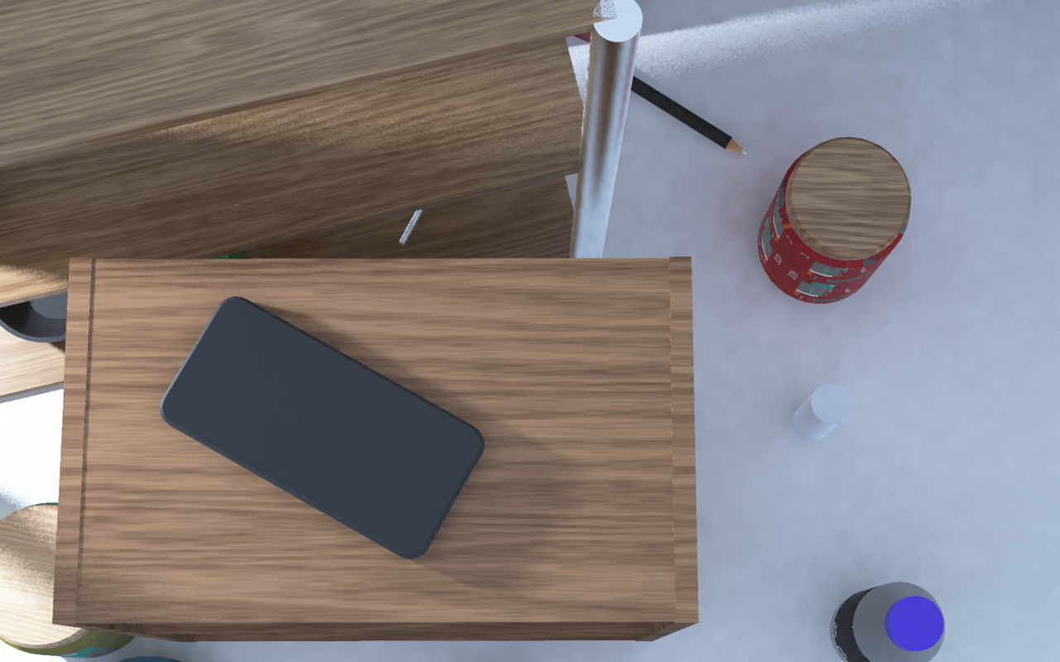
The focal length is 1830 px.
Operator: longest dimension the phone at (323, 427)
A: 141mm
B: 80mm
C: 45mm
D: 25mm
Robot: A
Operator: what is distance of the jar at (834, 219) to the camera
A: 534mm
B: 1062mm
Robot: B
Operator: What's the phone at (323, 427)'s width?
A: 115mm
B: 68mm
Robot: B
Operator: For my lab report, what is the width of the jar at (834, 219)?
A: 147mm
B: 20mm
C: 38mm
D: 75mm
Robot: D
Operator: Of the pen at (685, 115) and the phone at (323, 427), which sits deeper in the scene?
A: the pen
B: the phone
Robot: A
